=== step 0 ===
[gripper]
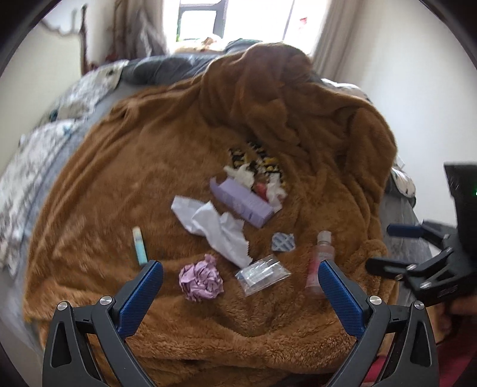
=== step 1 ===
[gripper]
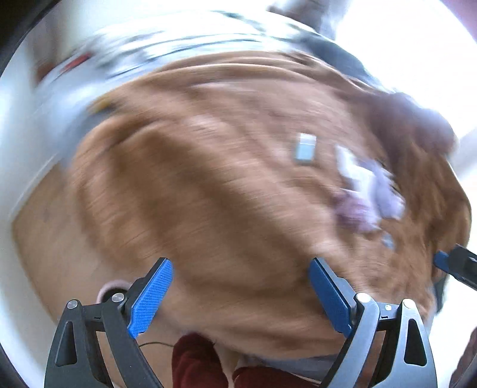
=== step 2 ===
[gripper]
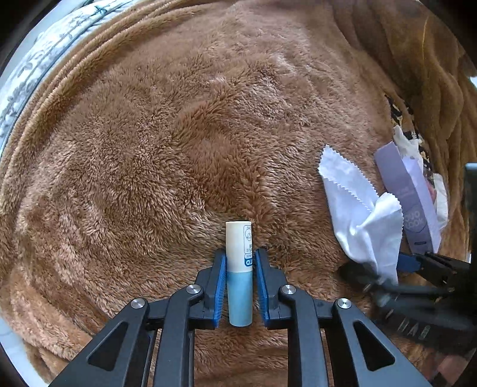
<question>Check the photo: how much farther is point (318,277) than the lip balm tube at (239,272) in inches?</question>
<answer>0.8</answer>
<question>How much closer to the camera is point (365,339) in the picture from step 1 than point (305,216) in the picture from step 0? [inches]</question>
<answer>13.2</answer>
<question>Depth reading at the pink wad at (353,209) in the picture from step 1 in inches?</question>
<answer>9.6</answer>
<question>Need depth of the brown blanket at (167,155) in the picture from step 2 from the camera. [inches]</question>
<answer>4.7</answer>
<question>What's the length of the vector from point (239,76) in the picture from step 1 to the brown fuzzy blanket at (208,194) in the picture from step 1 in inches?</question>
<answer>12.9</answer>
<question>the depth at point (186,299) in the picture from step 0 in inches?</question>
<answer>9.3</answer>
